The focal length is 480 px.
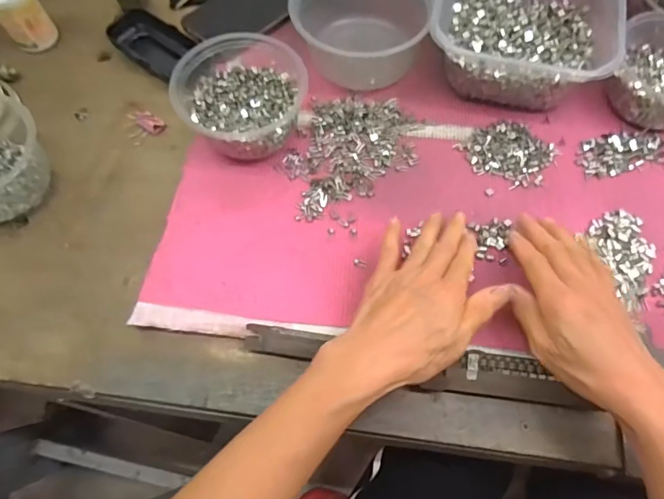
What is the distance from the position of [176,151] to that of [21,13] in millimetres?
210

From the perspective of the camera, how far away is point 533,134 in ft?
1.55

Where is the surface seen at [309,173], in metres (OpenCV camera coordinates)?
(-0.020, -0.071, 0.461)

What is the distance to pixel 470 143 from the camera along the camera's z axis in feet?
1.52

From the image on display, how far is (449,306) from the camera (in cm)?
33.8

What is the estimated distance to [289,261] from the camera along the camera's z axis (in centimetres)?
42.4

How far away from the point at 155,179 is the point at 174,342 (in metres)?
0.17

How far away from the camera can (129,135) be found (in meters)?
0.50

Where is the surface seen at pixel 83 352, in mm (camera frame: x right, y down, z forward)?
(-202, 85, 406)

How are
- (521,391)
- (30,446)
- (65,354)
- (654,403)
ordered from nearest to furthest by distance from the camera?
(654,403) < (521,391) < (65,354) < (30,446)

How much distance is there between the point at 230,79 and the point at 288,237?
167 mm

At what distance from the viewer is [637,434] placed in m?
0.29

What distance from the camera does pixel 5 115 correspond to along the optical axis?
1.606 feet

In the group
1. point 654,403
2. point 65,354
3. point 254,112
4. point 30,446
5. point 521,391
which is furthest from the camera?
point 30,446

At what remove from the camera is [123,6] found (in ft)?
1.88

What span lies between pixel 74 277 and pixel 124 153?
134mm

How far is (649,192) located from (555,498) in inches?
13.97

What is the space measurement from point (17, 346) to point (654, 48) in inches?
26.26

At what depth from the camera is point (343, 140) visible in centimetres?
47.3

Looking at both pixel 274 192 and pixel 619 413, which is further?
pixel 274 192

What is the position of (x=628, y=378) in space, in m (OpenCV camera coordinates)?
(0.193, 0.084, 0.293)
